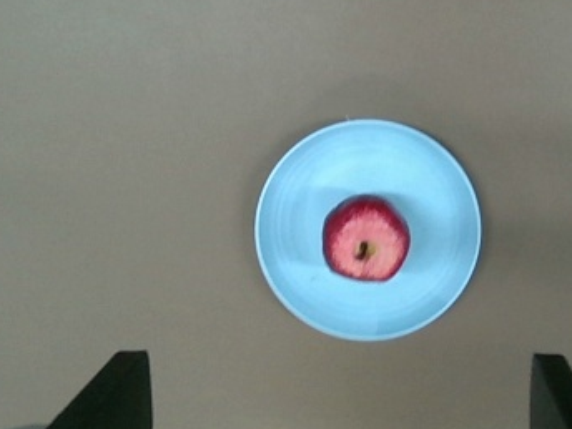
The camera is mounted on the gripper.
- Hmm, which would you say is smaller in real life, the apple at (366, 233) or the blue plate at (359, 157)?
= apple
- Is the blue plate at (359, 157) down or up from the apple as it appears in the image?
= up
